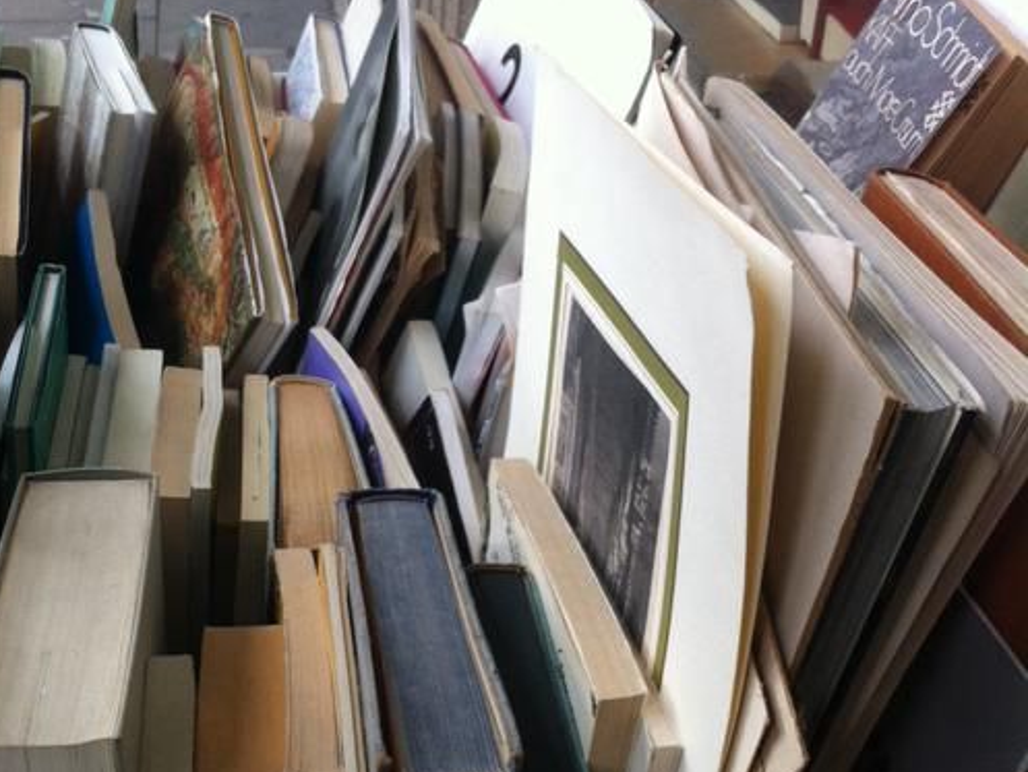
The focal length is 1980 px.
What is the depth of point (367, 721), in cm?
55.4
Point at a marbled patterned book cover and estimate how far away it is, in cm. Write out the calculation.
Pixel: (199, 224)
Edge pixels: (195, 42), (199, 361)
Span in the image = sqrt((199 - 195)^2 + (361 - 42)^2) = 319 px
Real span ≈ 12.9 cm
Distance from the camera = focal length * real span / span in the image = 1980 * 12.9 / 319 = 80.1 cm
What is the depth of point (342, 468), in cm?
67.1
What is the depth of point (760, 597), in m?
0.540
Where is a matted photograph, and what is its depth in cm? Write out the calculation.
Pixel: (617, 450)
Edge pixels: (563, 239), (658, 681)
Span in the image = sqrt((658 - 563)^2 + (681 - 239)^2) = 452 px
Real span ≈ 13.7 cm
Distance from the camera = focal length * real span / span in the image = 1980 * 13.7 / 452 = 60.0 cm
